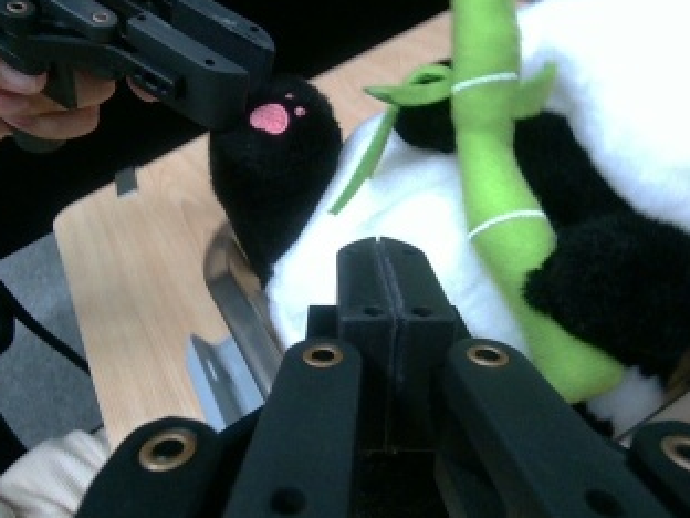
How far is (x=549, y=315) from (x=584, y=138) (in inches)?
2.28

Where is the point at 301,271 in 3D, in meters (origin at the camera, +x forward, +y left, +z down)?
(0.161, 0.015, 0.004)

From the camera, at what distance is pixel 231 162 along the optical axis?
157mm

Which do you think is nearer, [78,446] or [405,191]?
[405,191]

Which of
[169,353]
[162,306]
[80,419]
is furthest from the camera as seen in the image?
[80,419]

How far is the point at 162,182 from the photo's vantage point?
1.573 feet

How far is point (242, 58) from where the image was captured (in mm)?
167

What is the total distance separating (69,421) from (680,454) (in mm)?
1251

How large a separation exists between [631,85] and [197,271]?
0.32m

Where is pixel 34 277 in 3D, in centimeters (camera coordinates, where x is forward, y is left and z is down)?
(134.0, 89.1, 5.4)

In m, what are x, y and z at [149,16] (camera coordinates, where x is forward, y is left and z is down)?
(0.151, 0.063, -0.078)

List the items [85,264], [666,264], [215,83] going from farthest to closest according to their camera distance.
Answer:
[85,264]
[215,83]
[666,264]

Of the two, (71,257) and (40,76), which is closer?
(40,76)

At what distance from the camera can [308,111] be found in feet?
0.52

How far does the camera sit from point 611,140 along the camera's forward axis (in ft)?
0.46

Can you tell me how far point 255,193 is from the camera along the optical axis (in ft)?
0.52

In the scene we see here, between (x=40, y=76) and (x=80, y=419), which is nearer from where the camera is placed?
(x=40, y=76)

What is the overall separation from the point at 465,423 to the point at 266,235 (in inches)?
4.54

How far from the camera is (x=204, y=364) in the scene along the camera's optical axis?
7.63 inches

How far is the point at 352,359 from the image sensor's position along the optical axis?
0.07 metres

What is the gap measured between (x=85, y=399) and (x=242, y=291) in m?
1.11

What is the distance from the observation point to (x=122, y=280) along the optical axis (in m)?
0.39

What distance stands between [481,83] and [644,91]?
1.92 inches
